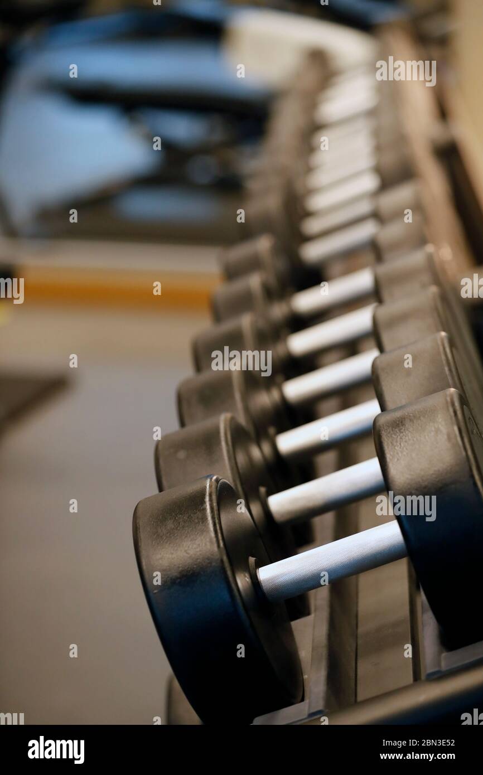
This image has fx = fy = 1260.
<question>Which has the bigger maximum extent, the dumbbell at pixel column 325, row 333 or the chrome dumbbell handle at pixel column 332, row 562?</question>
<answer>the dumbbell</answer>
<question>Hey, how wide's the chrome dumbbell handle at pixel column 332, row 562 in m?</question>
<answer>0.03 m</answer>
